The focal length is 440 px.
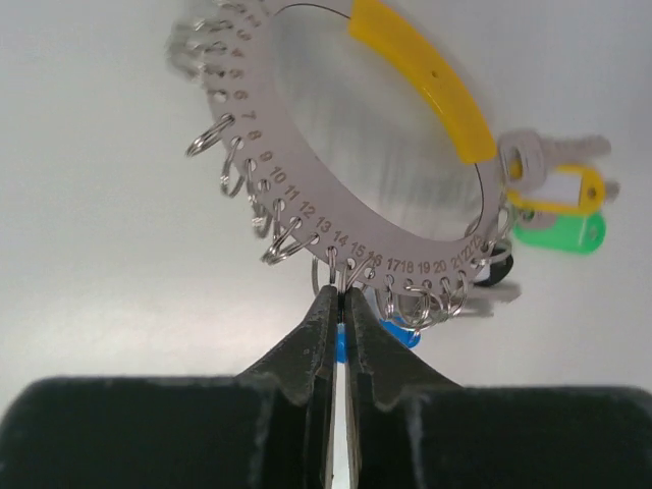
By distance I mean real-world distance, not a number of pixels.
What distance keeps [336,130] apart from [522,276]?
0.114 meters

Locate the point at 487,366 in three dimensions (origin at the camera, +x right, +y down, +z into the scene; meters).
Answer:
(0.084, 0.063, 0.223)

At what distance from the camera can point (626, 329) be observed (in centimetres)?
22.3

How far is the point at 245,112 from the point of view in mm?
145

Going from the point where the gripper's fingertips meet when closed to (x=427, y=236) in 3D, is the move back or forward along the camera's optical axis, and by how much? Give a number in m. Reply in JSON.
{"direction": "forward", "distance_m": 0.049}

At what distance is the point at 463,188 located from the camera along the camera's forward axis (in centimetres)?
19.3

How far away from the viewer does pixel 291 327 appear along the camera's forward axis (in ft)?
0.682

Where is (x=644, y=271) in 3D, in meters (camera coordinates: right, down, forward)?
(0.162, 0.014, 0.213)

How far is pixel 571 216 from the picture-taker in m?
0.191

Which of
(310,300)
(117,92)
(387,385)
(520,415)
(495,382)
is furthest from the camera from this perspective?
(495,382)

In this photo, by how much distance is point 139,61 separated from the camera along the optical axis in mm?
169

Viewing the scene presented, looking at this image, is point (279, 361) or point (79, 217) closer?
point (279, 361)

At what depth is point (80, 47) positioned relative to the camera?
16.6cm

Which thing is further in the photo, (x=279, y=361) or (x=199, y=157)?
(x=199, y=157)

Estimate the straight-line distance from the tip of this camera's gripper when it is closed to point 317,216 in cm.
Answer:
2.8

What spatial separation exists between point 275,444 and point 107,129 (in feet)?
0.570

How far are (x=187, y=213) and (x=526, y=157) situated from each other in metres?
0.144

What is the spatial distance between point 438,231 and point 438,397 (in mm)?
172

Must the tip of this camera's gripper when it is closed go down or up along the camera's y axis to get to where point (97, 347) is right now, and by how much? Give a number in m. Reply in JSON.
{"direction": "down", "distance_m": 0.030}

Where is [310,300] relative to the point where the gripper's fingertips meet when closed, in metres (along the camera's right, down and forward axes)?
(-0.012, 0.008, 0.055)

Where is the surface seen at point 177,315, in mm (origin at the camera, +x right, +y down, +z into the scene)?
(-67, 32, 201)

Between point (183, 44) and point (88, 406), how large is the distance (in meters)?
0.154

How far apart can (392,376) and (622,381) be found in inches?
8.85

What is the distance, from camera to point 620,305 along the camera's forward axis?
0.218 metres

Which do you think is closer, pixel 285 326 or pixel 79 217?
pixel 79 217

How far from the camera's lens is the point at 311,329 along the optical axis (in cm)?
10.5

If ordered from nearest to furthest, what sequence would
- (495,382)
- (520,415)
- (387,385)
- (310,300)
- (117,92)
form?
(520,415), (387,385), (117,92), (310,300), (495,382)
